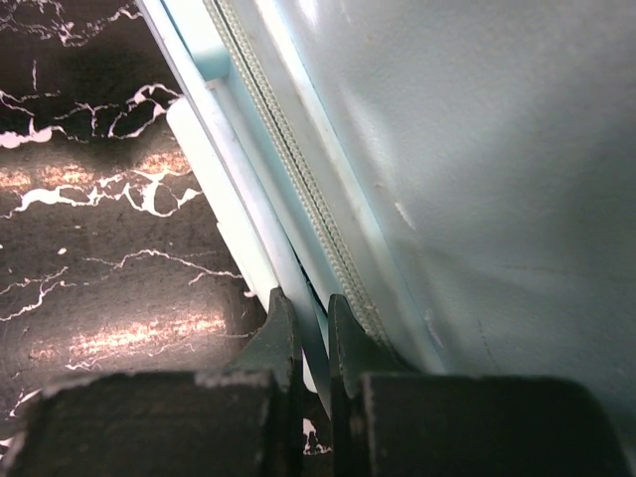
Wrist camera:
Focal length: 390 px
### depth from camera for the point at (318, 212)
12.5 cm

### What's the camera depth reading for the point at (162, 126)?
22.1 cm

### Give me the depth of the point at (409, 222).
10.4 cm

### Does the point at (275, 322) lie beyond 5.5 cm of the camera?
yes

